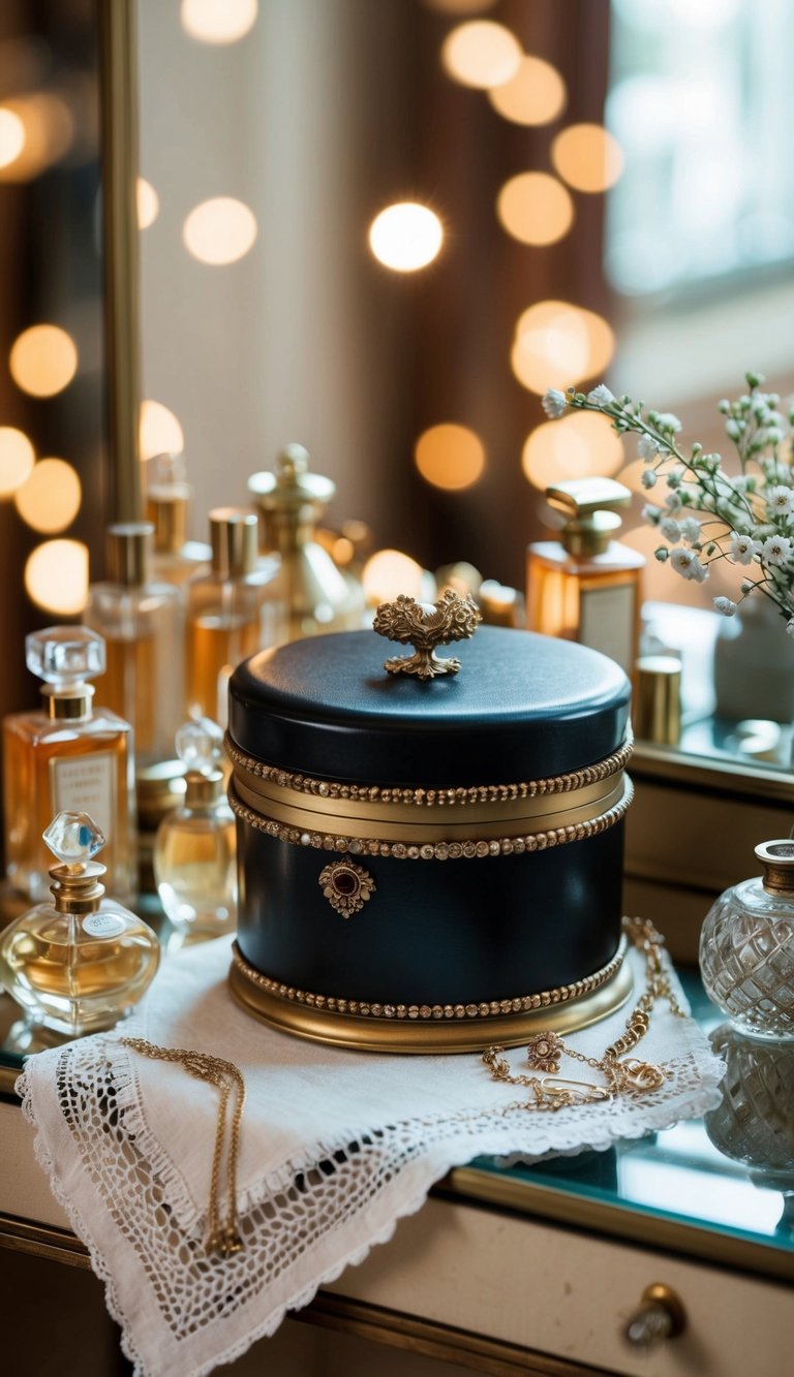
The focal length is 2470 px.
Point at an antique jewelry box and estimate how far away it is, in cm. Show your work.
Location: (429, 840)
Endpoints: (413, 1051), (437, 604)
Span in the image = sqrt((437 - 413)^2 + (1051 - 604)^2) = 448 px
True span: about 18.1 cm
Depth = focal length * true span / span in the image = 2470 * 18.1 / 448 = 99.8 cm
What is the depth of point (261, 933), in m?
1.035
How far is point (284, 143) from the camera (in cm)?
145.5
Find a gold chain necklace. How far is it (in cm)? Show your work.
Location: (227, 1087)
Endpoints: (192, 1051), (239, 1249)
Span in the image = sqrt((239 - 192)^2 + (1249 - 1051)^2) = 204 px
True span: about 8.2 cm
Depth = focal length * true span / span in the image = 2470 * 8.2 / 204 = 99.3 cm
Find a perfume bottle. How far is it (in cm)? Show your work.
Location: (139, 640)
Endpoints: (124, 525), (155, 761)
Span in the image = sqrt((155 - 124)^2 + (761 - 525)^2) = 238 px
True span: about 11.8 cm
Depth = focal length * true span / span in the image = 2470 * 11.8 / 238 = 122.5 cm
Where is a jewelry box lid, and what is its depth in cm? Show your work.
Location: (430, 718)
Endpoints: (230, 712), (627, 710)
Span in the image = sqrt((627 - 230)^2 + (712 - 710)^2) = 397 px
True span: about 16.0 cm
Depth = focal length * true span / span in the image = 2470 * 16.0 / 397 = 99.5 cm
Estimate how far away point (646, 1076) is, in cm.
99.3
